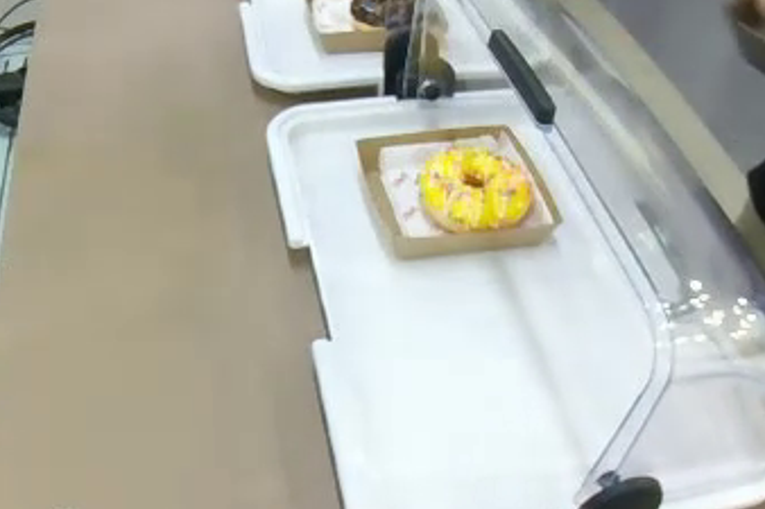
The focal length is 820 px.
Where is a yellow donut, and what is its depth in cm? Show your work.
Location: (476, 191)
Opposite edges: (422, 193), (530, 183)
Size in pixels = sqrt((530 - 422)^2 + (193 - 183)^2) = 108 px
True size: about 9.2 cm
Distance = focal length * true size / size in pixels = 820 * 9.2 / 108 = 69.9 cm
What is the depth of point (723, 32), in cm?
259.3
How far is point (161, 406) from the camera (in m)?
0.56
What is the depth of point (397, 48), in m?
0.74
